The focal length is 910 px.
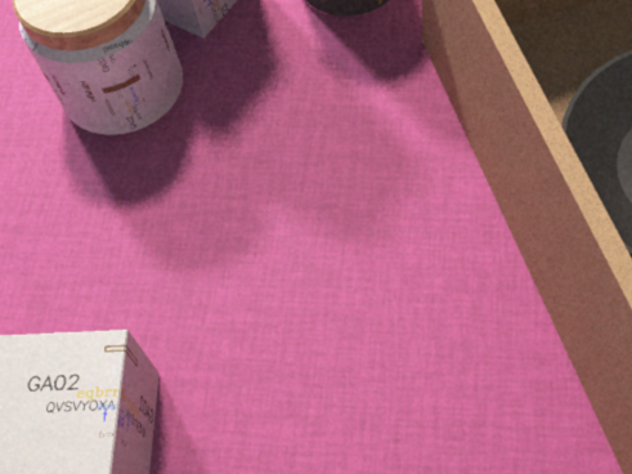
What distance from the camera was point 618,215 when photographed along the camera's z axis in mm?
523

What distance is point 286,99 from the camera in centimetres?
61.3

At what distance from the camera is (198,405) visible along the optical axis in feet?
1.677

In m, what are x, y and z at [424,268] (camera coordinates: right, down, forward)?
(0.064, 0.019, 0.537)

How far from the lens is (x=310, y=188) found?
57.5 centimetres

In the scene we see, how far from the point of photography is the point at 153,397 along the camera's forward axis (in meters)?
0.510

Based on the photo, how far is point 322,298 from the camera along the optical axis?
53.5cm

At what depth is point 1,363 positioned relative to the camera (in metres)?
0.470

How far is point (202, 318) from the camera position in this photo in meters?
0.538

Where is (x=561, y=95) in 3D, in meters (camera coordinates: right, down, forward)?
(0.160, -0.092, 0.586)

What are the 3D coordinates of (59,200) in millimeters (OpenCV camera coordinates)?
(-162, -23, 592)

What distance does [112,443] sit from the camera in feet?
1.448
